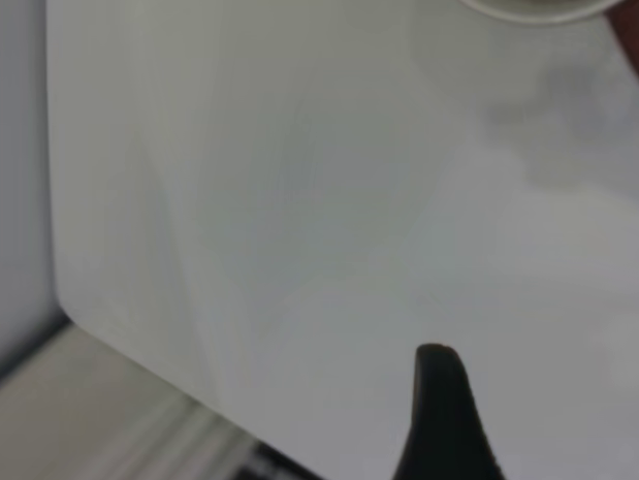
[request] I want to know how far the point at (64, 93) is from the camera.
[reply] ~43.0 cm
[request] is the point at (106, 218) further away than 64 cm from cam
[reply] no
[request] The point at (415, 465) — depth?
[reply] ~8.7 cm
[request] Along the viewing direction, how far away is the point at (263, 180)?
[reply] ~38.1 cm
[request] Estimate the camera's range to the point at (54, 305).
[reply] ~60.2 cm
